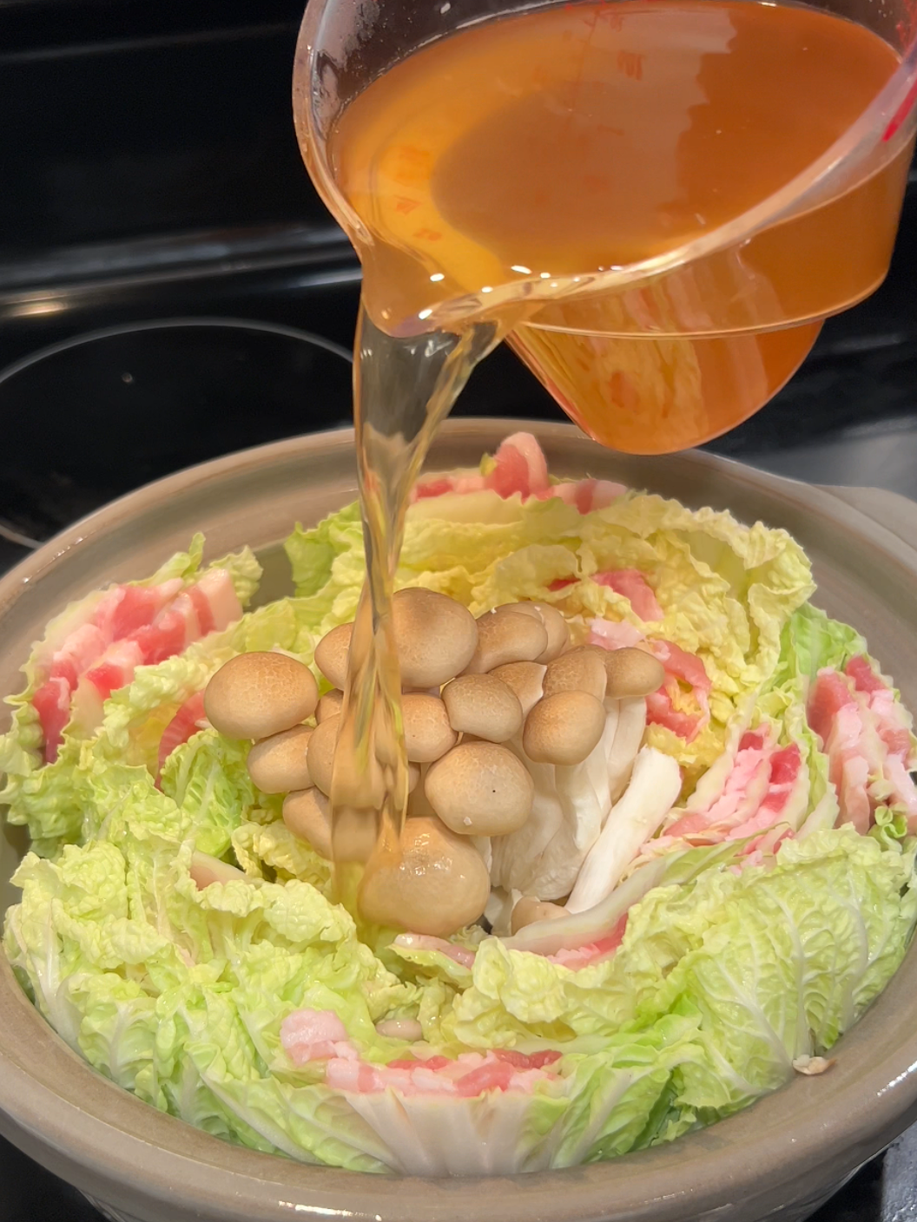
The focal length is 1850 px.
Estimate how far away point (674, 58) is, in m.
0.397
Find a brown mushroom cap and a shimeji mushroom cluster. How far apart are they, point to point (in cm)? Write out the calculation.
Brown mushroom cap: at (425, 881), depth ≈ 40.7 cm
Shimeji mushroom cluster: at (443, 739), depth ≈ 41.7 cm
Offset across the image ≈ 3.1 cm
Depth offset = 41.7 - 40.7 = 1.0 cm
Distance = √(offset across the image² + depth offset²) = √(3.1² + 1.0²) = 3.3 cm
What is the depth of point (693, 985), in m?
0.387
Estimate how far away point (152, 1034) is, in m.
0.384
